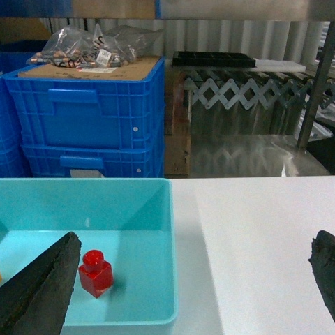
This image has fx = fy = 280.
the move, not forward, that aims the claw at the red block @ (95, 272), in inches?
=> left: 4, then down: 8
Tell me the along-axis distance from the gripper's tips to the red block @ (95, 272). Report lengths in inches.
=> 6
